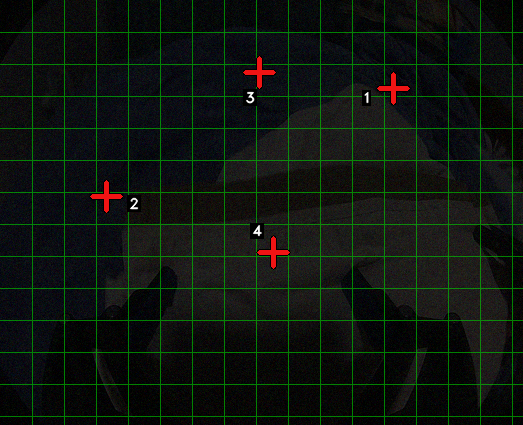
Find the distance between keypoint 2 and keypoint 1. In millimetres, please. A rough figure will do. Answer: Approximately 718mm.
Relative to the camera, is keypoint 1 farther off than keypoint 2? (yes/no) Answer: Yes
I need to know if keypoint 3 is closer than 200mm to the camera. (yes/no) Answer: No
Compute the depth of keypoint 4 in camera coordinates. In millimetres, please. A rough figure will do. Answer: I'd say 112mm.
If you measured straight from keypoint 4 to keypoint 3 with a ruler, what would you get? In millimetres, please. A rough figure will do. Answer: Around 373mm, point to point.
